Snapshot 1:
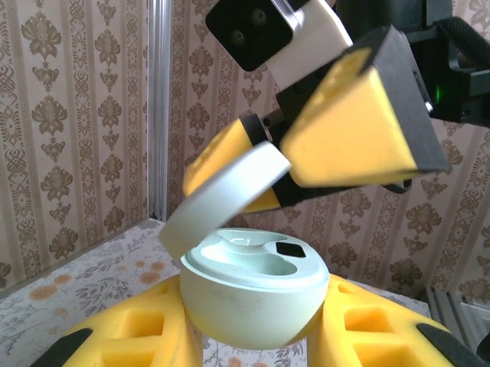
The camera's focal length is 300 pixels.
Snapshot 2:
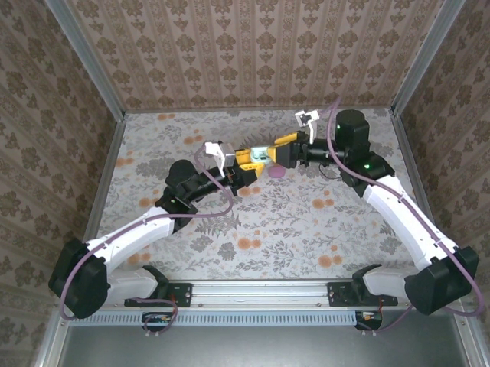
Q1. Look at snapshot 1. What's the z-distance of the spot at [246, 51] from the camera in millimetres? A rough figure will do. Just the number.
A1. 171

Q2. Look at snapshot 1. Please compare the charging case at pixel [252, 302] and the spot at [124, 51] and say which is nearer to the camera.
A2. charging case at pixel [252, 302]

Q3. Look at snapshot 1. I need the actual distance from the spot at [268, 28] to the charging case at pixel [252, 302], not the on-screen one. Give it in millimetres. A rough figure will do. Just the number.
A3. 145

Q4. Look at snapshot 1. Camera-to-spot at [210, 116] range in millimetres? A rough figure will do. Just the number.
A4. 763

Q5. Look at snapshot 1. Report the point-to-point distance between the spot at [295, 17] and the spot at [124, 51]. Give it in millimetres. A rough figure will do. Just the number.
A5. 643

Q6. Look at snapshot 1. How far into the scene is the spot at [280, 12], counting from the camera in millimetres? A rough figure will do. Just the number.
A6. 150

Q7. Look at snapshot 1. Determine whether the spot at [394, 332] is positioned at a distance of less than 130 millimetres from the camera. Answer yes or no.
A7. Yes

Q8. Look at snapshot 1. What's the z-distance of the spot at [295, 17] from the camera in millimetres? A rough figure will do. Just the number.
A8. 156

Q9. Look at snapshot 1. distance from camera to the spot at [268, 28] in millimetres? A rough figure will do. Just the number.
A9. 158

